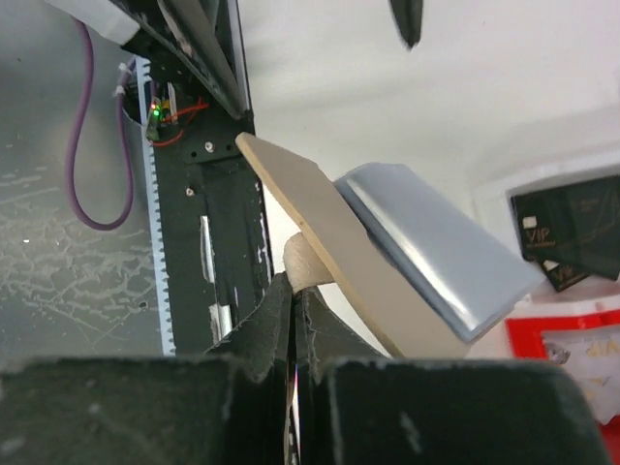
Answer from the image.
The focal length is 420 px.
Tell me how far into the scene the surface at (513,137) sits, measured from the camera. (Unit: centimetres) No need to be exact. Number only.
42
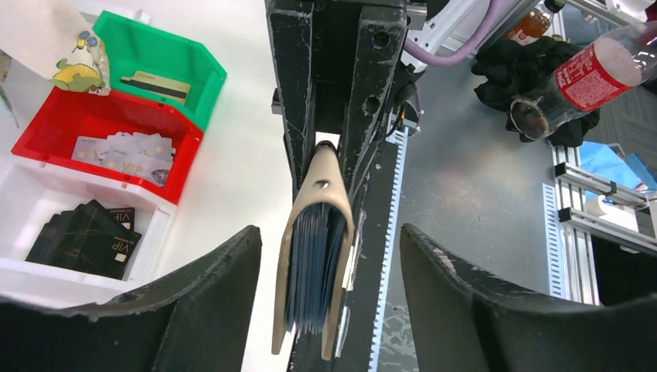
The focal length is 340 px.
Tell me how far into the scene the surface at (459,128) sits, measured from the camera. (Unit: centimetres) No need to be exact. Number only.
72
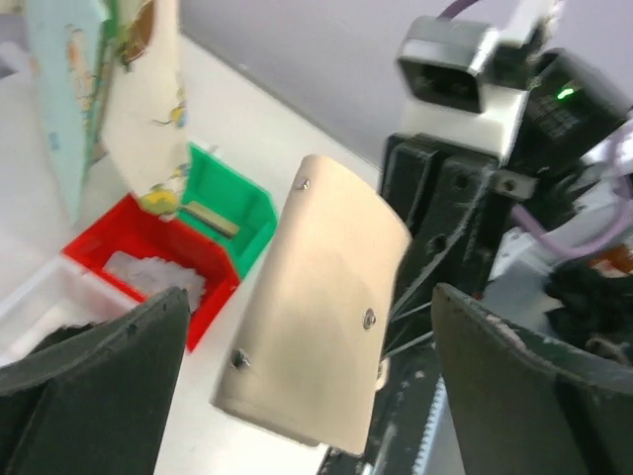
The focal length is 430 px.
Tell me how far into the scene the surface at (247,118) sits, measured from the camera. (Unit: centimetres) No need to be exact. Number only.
81
